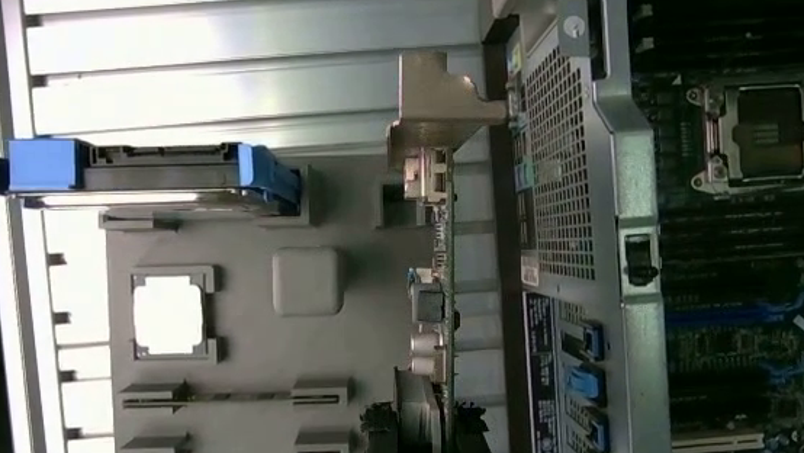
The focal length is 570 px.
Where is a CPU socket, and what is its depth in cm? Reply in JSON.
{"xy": [765, 122], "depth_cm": 36.5}
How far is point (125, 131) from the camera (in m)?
0.384
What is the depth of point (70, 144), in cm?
22.4
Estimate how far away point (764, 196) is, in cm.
36.8
